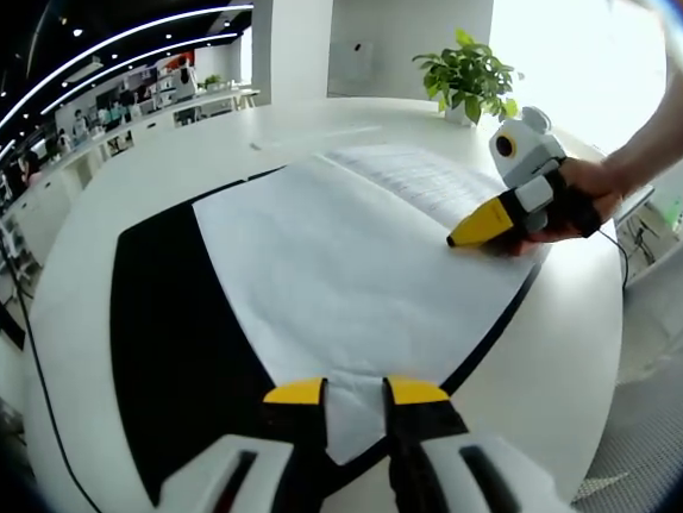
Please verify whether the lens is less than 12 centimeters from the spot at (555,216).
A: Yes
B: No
B: No
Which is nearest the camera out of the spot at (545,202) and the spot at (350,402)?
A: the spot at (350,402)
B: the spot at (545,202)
A: the spot at (350,402)
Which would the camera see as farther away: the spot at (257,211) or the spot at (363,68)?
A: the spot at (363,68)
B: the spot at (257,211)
A: the spot at (363,68)
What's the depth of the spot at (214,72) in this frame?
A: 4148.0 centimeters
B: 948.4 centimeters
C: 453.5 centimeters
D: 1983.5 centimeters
C: 453.5 centimeters
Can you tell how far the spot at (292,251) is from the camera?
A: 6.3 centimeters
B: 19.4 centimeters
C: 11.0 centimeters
B: 19.4 centimeters
